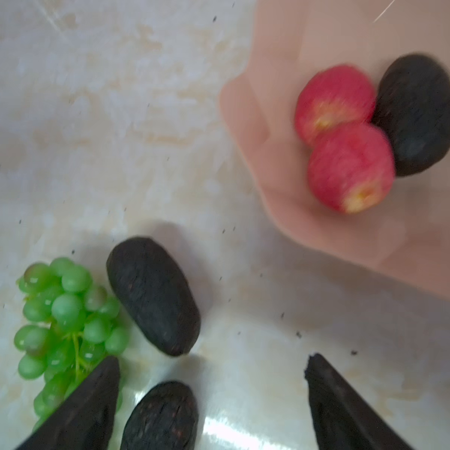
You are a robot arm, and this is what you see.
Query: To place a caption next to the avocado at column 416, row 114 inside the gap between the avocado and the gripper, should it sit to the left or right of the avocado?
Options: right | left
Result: left
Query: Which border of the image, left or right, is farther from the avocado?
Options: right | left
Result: left
